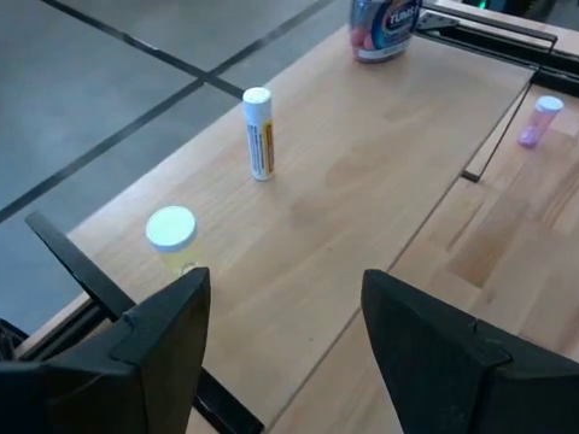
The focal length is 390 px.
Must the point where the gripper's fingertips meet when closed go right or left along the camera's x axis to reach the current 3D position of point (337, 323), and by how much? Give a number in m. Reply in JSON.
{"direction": "right", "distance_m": 0.026}

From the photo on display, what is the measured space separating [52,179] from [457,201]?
1.736 meters

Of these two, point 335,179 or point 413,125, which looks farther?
point 413,125

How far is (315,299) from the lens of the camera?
0.795 feet

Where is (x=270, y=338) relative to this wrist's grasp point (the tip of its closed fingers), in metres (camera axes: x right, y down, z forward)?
(-0.012, 0.051, 0.117)

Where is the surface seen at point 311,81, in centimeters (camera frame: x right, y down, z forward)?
(2.1, -13.3, 38.5)

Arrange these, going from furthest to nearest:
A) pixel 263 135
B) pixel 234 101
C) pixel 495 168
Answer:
pixel 234 101 > pixel 495 168 > pixel 263 135

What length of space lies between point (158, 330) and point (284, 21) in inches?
107.52

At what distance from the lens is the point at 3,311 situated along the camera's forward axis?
1.279 m

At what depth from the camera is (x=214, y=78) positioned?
210.1 centimetres

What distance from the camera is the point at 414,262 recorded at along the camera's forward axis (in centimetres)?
42.8

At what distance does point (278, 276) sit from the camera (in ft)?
0.827

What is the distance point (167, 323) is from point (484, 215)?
46.7 cm

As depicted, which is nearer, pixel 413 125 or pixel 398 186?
pixel 398 186

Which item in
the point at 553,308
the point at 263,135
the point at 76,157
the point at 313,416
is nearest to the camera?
the point at 263,135

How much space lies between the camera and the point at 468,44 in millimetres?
667

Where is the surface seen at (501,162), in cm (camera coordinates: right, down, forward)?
(26.8, -7.0, 51.8)

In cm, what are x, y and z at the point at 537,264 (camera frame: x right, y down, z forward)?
(25.7, 5.0, 42.4)

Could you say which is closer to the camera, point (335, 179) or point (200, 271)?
point (200, 271)

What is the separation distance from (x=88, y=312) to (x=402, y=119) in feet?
1.154

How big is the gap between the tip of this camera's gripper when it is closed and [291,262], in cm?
15.0

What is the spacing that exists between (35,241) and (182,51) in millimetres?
1423

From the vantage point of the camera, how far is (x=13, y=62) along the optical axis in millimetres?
2291

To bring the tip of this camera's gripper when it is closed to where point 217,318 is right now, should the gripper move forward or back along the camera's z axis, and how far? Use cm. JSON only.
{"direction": "forward", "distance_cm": 12.4}

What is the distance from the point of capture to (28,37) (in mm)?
2479

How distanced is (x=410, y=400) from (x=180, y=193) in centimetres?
24.7

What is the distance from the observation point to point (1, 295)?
4.312ft
